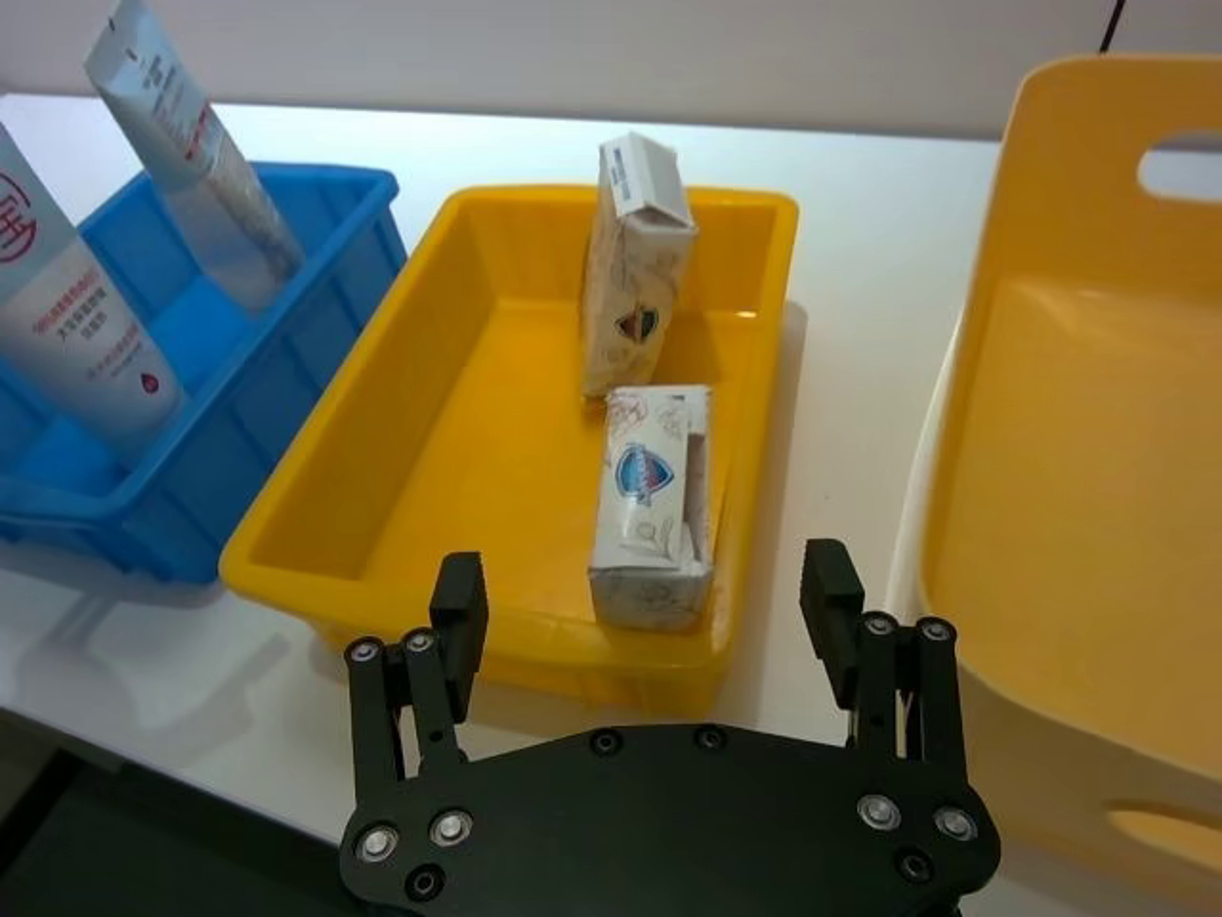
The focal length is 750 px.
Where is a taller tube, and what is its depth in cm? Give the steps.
Pixel: (184, 163)
Edge pixels: (152, 180), (228, 132)
Size in the image = √((228 - 152)² + (180 - 132)²) = 90 px
Real size ≈ 4.3 cm
Distance = focal length × real size / size in the image = 750 × 4.3 / 90 = 35.8 cm
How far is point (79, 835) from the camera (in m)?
1.018
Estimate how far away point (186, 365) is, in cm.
43.6
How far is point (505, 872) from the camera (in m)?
0.101
